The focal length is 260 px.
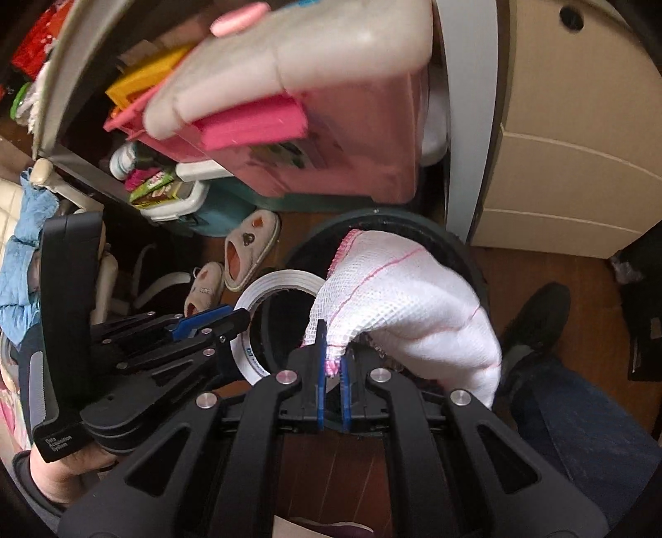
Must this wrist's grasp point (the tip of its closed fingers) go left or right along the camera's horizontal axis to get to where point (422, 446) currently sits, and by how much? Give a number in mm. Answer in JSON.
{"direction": "right", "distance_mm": 21}

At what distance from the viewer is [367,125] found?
0.533 ft

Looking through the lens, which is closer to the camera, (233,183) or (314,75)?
(314,75)

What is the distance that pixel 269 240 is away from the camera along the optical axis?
2.341 feet

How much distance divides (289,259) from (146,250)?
2.660 ft

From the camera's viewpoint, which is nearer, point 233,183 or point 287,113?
point 287,113

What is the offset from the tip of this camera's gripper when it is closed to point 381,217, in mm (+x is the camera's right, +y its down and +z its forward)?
(60, -96, 179)

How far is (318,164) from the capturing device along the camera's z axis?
242 mm

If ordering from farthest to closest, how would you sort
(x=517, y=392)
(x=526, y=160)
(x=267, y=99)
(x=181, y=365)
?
(x=517, y=392) → (x=526, y=160) → (x=267, y=99) → (x=181, y=365)

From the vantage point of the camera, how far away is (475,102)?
7.28 inches

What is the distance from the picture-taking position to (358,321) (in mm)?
103

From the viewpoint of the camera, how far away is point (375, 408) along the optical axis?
68mm

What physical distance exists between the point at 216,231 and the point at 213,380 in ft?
2.464

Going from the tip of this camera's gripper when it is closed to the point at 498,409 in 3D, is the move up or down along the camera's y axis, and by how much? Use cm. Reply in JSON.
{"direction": "down", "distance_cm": 26.6}

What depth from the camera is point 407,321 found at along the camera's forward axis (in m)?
0.100

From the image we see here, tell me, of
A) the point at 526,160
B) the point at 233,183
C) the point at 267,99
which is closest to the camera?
the point at 267,99

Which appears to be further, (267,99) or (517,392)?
(517,392)

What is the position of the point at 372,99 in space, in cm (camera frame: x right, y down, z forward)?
(2.5, -10.2, 13.2)

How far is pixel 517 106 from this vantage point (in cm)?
15.3

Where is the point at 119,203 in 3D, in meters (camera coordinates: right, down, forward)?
(-0.683, -0.201, 0.591)

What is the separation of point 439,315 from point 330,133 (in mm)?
158

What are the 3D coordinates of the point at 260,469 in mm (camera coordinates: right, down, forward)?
(-16, 46, 43)

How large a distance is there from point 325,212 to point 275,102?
559mm

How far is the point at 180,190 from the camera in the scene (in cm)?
53.7

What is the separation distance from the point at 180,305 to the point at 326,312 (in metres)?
0.859

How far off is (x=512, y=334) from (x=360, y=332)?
0.505 m

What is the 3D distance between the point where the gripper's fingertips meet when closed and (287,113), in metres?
0.139
